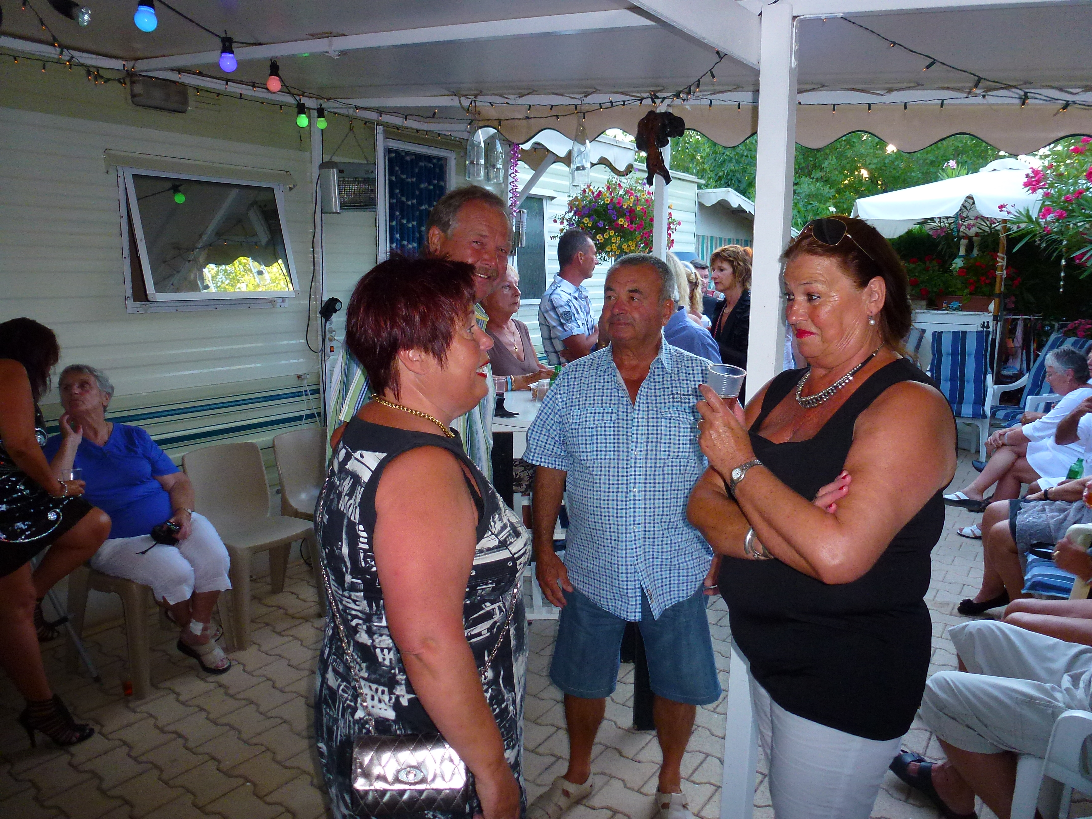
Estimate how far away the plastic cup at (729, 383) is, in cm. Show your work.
Endpoints: (707, 380), (744, 380)
Real span ≈ 6.9 cm
Span in the image = 744 − 707 = 37 px
Focal length ≈ 760 px
Distance = focal length × real span ÷ span in the image = 760 × 6.9 ÷ 37 = 141.7 cm
